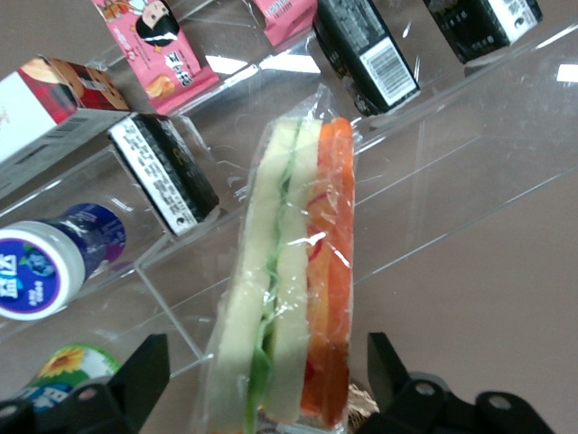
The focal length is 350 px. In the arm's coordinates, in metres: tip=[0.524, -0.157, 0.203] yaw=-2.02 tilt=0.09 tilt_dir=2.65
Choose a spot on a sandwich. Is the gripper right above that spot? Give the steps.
Sandwich: at (289, 299)
Going straight down, the gripper lands at: (271, 337)
Gap right in the picture: about 0.010 m
Gap up in the picture: about 0.024 m
Picture right, in the arm's axes = (cos(yaw), sin(yaw)) = (cos(-2.02), sin(-2.02)) = (-0.434, -0.901)
Picture up, in the arm's axes = (-sin(yaw), cos(yaw)) = (0.901, -0.434)
Move = gap right * picture right + gap up * picture up = 0.010 * (-0.434, -0.901) + 0.024 * (0.901, -0.434) = (0.017, -0.019) m
Target = tip + move = (0.524, -0.157) + (0.017, -0.019) = (0.541, -0.176) m
Length of the move = sqrt(0.017^2 + (-0.019)^2) = 0.025 m
Lined up (within 0.02 m)? 0.025 >= 0.02, so no
